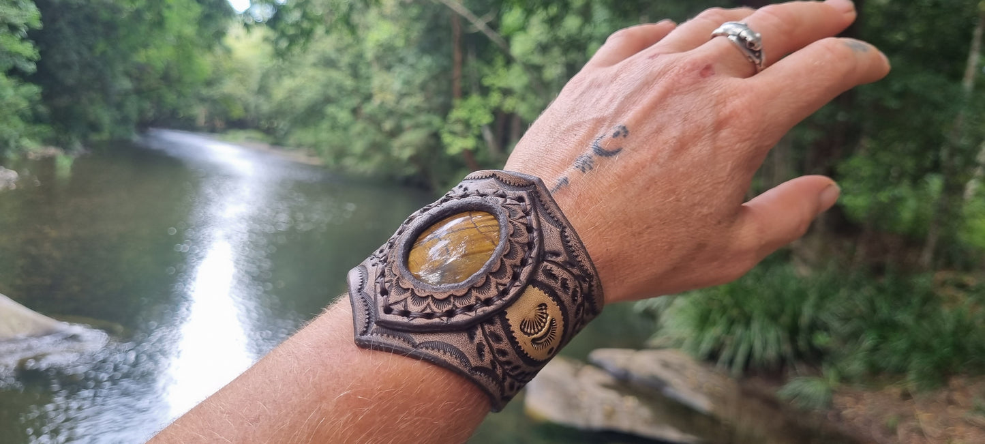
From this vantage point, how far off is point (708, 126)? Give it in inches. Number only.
9.7

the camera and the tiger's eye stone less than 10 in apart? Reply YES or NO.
YES

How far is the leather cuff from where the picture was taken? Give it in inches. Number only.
8.2

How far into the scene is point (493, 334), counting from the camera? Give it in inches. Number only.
8.2

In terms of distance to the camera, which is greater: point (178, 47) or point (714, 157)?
point (178, 47)

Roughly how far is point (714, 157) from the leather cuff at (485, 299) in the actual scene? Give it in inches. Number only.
4.1

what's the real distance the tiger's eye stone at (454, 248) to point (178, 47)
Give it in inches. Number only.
7.0

